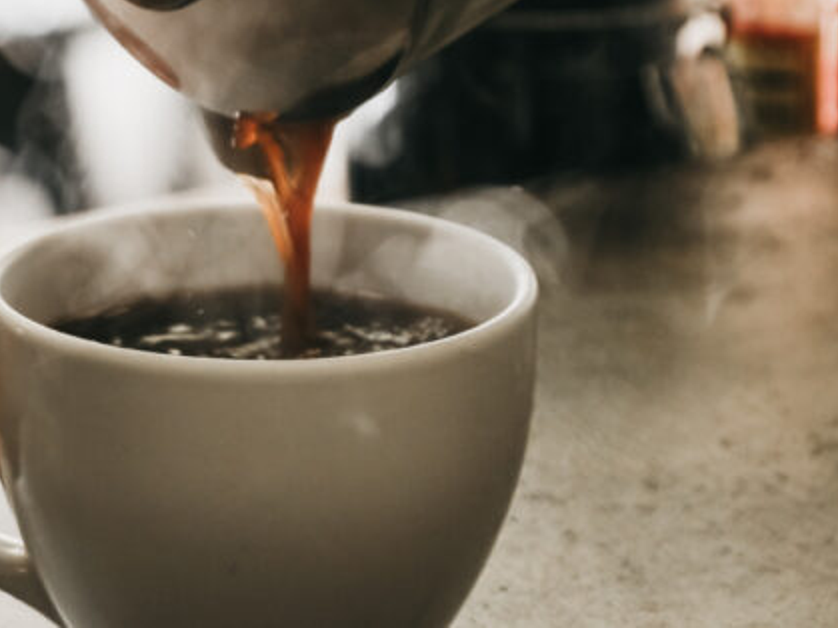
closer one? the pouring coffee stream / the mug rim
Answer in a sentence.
That's the mug rim.
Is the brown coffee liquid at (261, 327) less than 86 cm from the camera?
Yes.
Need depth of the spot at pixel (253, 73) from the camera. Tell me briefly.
About 35.7 cm from the camera.
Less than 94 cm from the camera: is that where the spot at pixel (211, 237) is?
Yes.
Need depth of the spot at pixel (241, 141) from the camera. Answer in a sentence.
It's about 39.4 cm away.
